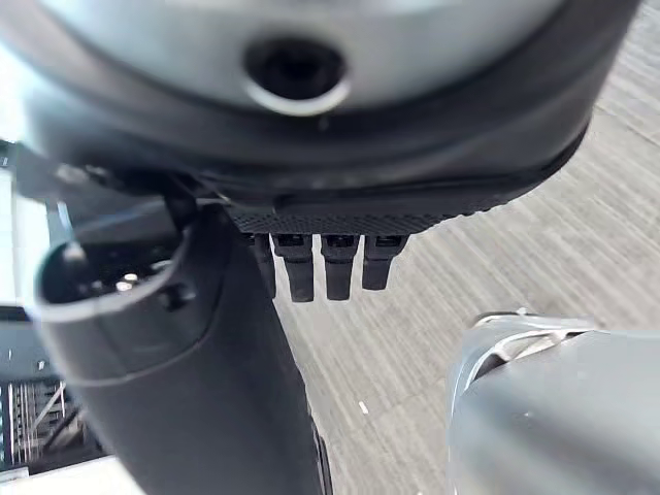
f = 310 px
Q1. Tell me how far it is between the spot at (278, 416) and the spot at (647, 121). (Unit: centimeters)
A1. 79.0

Q2. What's the camera depth reading for the spot at (582, 60) in centimeters?
A2. 4.4

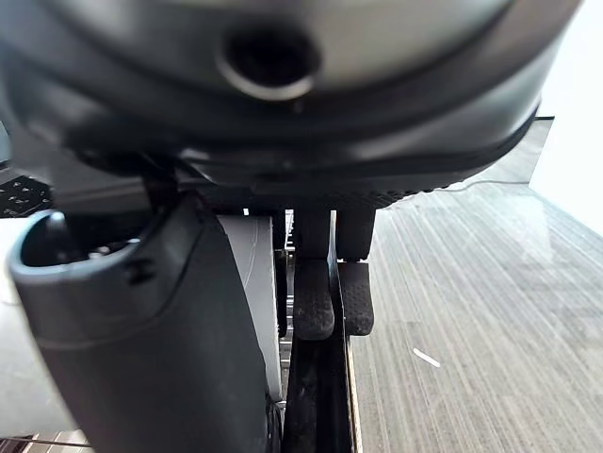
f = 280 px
Q3. Tell me how far it is between the spot at (581, 337) and the spot at (295, 246). (Unit: centimeters)
A3. 90.1

Q4. What's the camera depth reading for the spot at (431, 278) in centimeters?
A4. 89.2

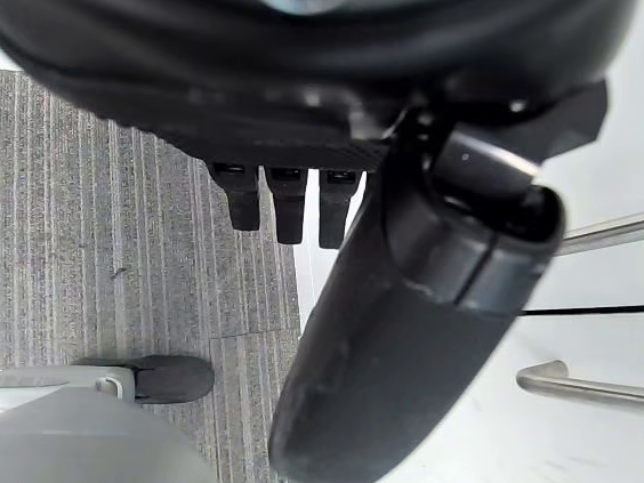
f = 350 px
Q5. Tell me how far it is between the spot at (185, 239) and the spot at (562, 355). (Unit: centimeters)
A5. 55.5

Q6. What's the camera depth reading for the spot at (532, 431) in centimeters?
A6. 17.7

